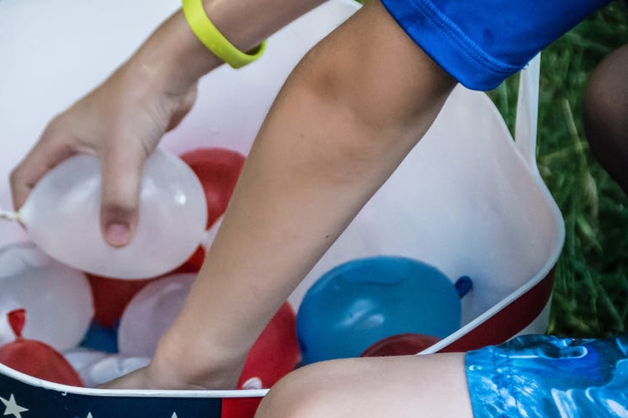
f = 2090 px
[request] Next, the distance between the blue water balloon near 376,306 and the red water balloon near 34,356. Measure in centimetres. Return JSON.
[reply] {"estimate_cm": 19.0}
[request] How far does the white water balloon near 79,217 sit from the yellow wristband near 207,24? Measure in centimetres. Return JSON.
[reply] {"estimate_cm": 14.5}
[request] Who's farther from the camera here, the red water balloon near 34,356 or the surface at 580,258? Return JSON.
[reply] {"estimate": "surface at 580,258"}
